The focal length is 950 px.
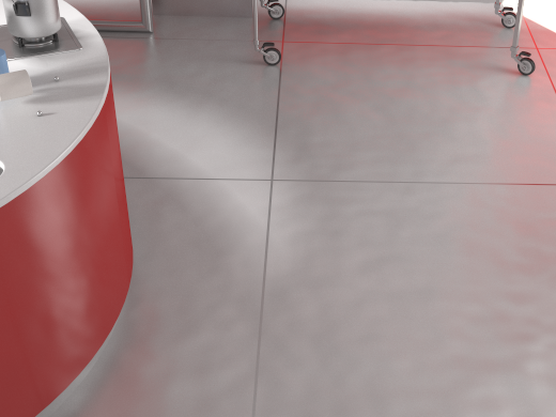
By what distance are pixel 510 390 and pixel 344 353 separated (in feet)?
1.97

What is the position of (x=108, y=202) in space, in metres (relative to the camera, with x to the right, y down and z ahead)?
(-0.56, -0.02, 3.23)

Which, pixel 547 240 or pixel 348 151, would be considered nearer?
pixel 547 240

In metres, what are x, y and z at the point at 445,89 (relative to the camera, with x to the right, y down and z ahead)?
(0.90, -0.65, 5.09)

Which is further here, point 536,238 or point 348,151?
point 348,151

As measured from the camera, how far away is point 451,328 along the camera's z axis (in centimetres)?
348

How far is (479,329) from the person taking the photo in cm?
347

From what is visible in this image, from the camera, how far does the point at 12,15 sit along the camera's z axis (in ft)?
11.0

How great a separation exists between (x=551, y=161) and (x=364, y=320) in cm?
150

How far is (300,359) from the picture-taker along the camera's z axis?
3360 mm

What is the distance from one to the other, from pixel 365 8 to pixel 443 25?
0.53 m

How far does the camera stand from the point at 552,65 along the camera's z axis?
5331 mm

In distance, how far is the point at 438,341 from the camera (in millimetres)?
3424

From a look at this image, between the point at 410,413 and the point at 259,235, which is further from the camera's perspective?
the point at 259,235

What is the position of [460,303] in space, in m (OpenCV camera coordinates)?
(0.70, 0.37, 3.60)

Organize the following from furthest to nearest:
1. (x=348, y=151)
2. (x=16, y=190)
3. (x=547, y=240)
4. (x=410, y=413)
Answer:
(x=348, y=151)
(x=547, y=240)
(x=410, y=413)
(x=16, y=190)

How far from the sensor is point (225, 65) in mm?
5318

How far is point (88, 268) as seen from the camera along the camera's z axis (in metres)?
3.11

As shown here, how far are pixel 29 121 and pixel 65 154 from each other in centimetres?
22

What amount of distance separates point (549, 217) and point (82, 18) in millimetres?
2092

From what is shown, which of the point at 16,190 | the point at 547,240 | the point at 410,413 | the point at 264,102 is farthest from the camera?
the point at 264,102

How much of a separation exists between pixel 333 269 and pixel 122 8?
9.46 ft

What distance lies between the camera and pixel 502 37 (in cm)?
565
